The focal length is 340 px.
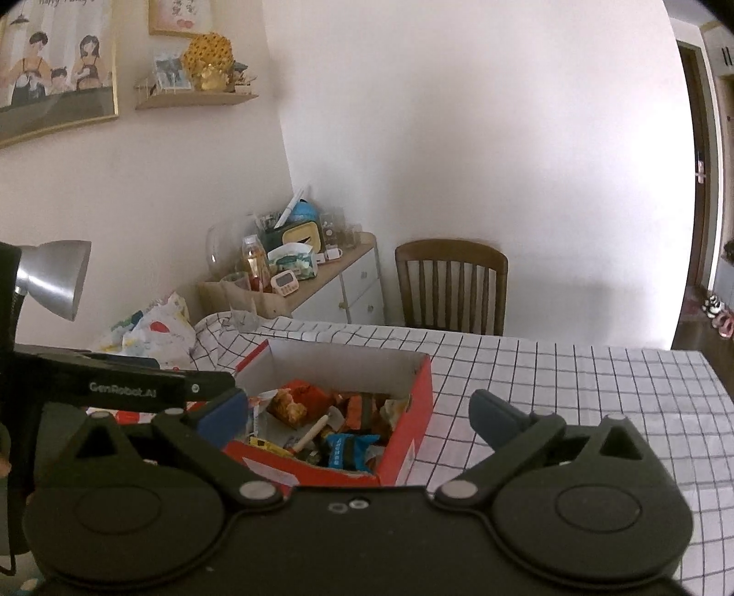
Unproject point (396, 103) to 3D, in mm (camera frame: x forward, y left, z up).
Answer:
(1018, -122, 724)

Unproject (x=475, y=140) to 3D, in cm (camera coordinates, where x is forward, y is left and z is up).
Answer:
(97.6, -37.9, 56.6)

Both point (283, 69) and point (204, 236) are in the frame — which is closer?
point (204, 236)

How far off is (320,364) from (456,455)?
0.241 m

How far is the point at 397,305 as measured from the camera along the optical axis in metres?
1.375

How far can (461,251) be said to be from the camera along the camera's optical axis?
3.694ft

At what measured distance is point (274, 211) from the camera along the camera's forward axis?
1.250 meters

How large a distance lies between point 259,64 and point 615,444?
1487mm

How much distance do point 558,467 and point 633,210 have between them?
47.85 inches

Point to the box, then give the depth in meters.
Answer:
(413,426), 0.385 meters

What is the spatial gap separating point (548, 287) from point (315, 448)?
1.024 metres

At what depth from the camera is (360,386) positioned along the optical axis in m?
0.501

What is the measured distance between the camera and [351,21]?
2.977 feet

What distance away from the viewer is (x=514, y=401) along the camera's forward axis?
0.459m

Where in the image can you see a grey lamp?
[51,275]

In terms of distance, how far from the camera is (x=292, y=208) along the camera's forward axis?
1215mm

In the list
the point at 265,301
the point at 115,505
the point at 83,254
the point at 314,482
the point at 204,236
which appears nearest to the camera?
the point at 115,505

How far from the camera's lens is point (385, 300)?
1386 mm

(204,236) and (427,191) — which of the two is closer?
(204,236)
